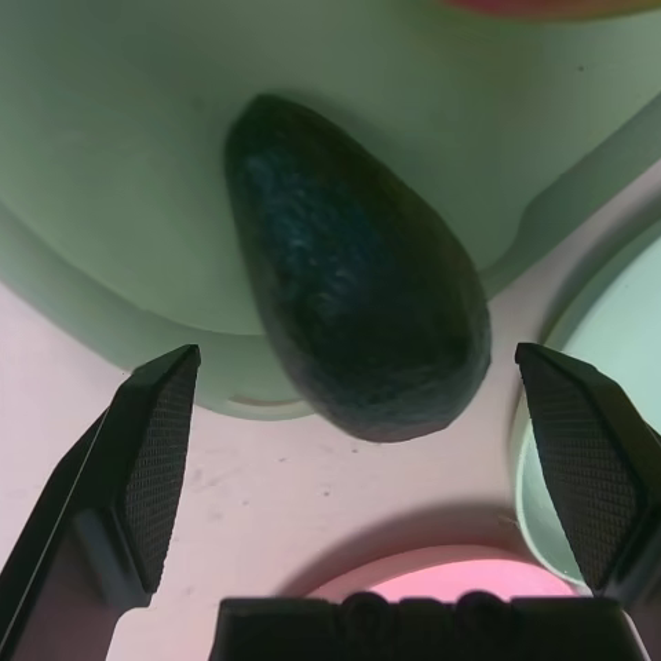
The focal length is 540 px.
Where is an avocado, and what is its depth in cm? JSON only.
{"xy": [358, 302], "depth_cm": 11.4}
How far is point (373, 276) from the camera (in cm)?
11.3
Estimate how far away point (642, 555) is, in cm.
7.8
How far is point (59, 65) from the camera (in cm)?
13.0
